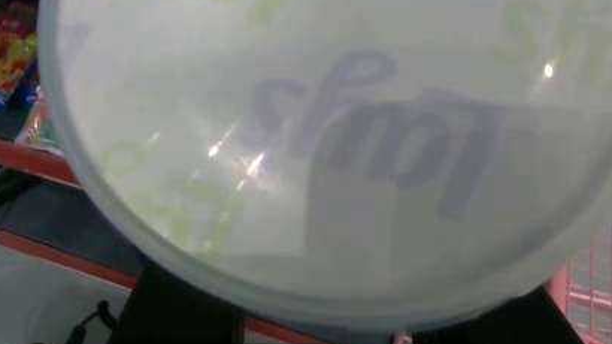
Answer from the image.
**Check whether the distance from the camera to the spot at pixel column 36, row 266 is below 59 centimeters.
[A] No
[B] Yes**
A

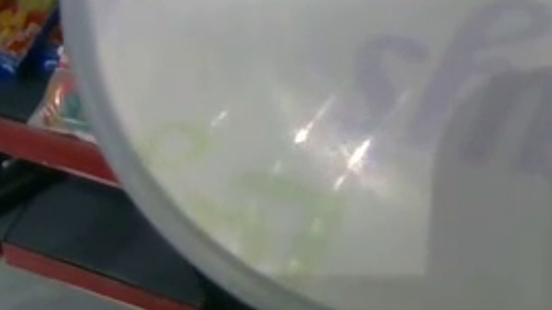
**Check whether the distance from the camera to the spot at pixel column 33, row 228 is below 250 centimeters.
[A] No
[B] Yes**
B

